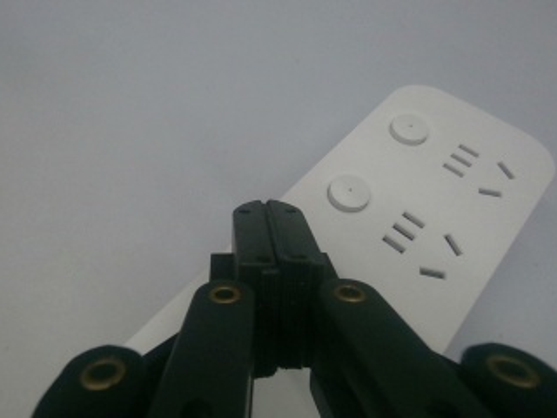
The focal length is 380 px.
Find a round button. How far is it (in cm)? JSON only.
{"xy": [348, 192], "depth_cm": 12.9}
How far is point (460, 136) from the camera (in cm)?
14.4
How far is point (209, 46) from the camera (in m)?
0.227
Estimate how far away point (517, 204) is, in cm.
12.8
